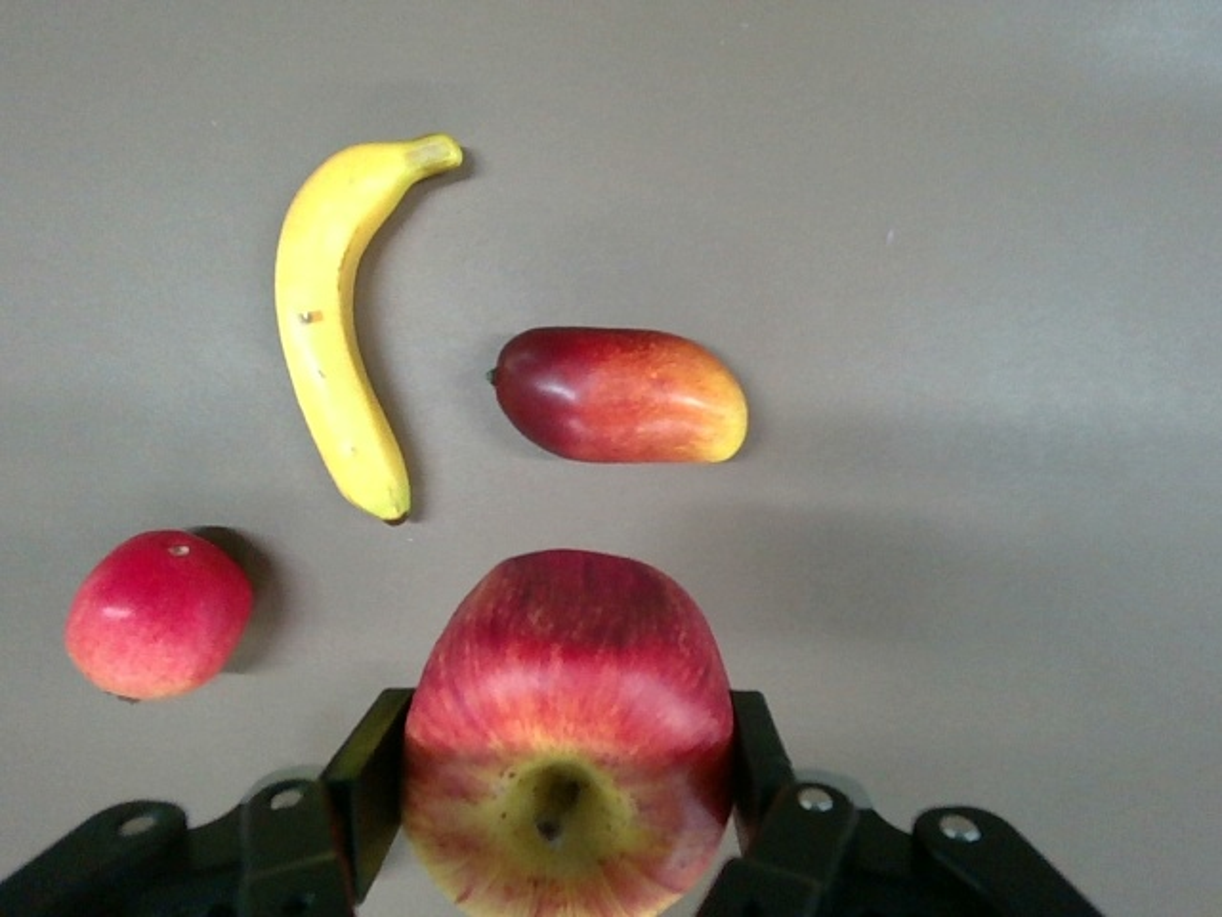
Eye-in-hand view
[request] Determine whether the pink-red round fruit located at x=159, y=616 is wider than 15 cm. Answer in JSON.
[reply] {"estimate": false}
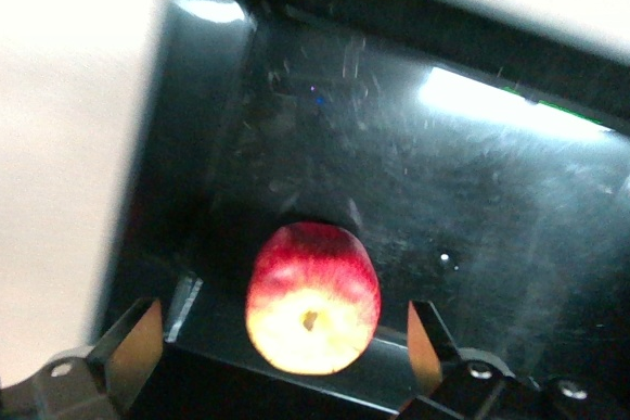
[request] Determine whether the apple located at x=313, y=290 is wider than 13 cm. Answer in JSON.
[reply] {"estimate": false}
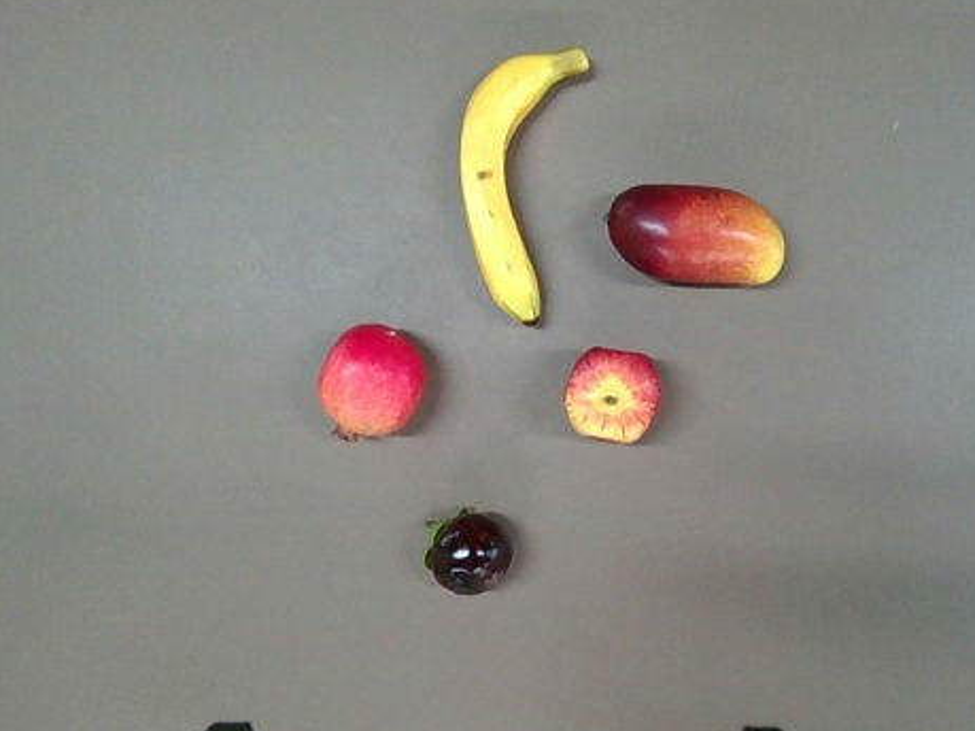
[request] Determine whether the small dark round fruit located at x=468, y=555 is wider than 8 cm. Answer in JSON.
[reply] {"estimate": false}
